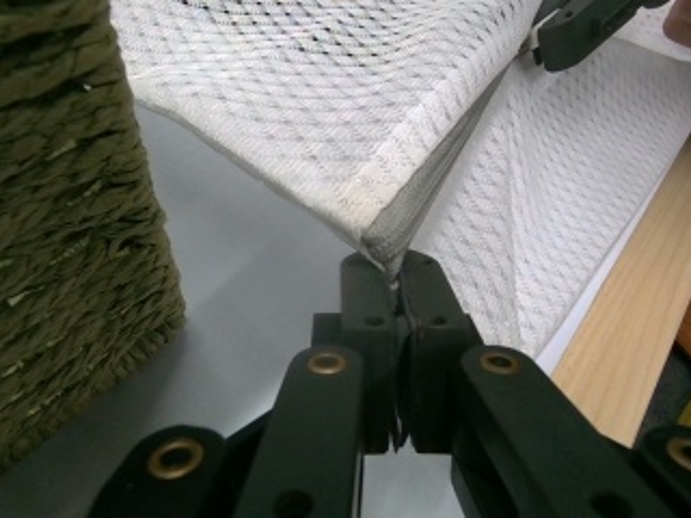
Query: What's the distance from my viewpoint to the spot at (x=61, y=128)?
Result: About 6.5 cm.
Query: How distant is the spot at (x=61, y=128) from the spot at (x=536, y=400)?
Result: Straight line: 7.5 cm.
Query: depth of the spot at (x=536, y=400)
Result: About 6.4 cm.
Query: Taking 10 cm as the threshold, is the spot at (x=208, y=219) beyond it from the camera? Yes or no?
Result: yes
